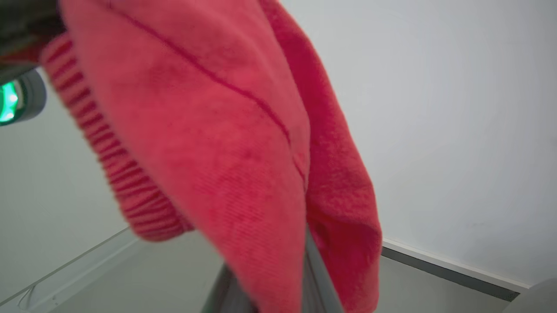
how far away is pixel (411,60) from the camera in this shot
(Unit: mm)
451 millimetres

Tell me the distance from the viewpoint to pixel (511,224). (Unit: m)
0.468 metres

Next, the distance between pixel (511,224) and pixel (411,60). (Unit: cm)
44.5 centimetres

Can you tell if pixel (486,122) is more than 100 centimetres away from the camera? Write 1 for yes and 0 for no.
0

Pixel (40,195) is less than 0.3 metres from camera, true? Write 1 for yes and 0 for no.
0

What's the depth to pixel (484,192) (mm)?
476 millimetres

